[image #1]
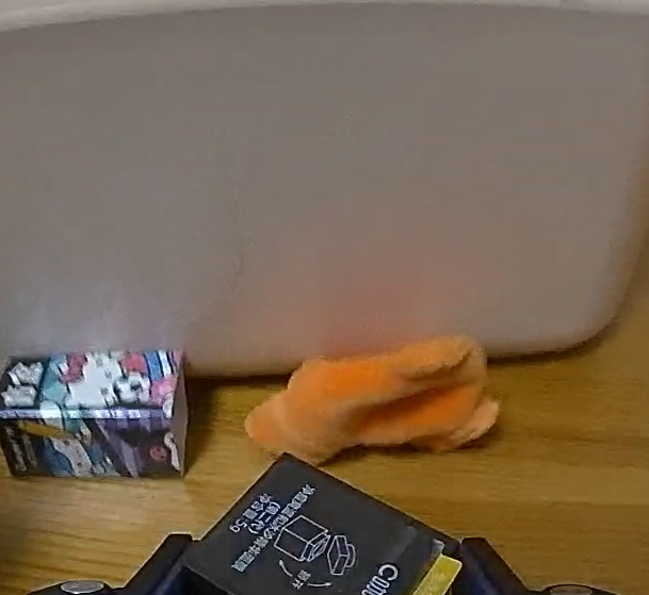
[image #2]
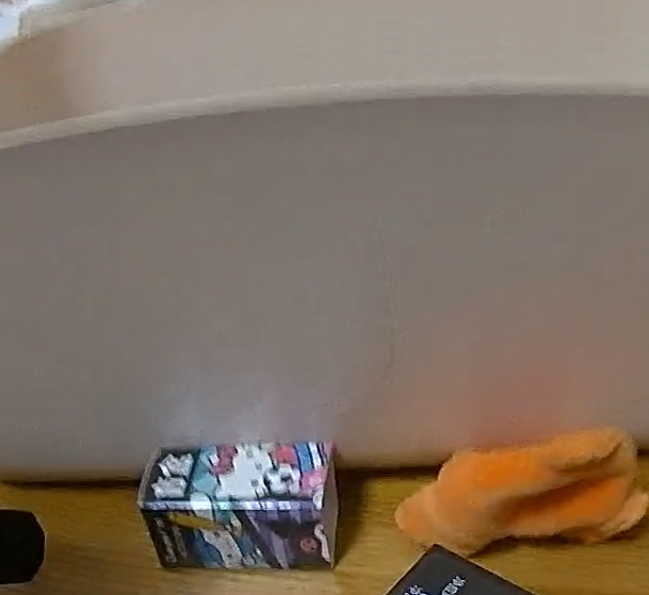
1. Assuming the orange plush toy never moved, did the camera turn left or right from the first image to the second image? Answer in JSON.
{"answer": "left"}
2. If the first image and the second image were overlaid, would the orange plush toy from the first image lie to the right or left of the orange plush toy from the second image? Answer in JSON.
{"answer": "left"}
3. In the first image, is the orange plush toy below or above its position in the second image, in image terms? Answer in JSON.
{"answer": "above"}
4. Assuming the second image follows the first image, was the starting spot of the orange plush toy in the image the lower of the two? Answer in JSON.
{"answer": "no"}
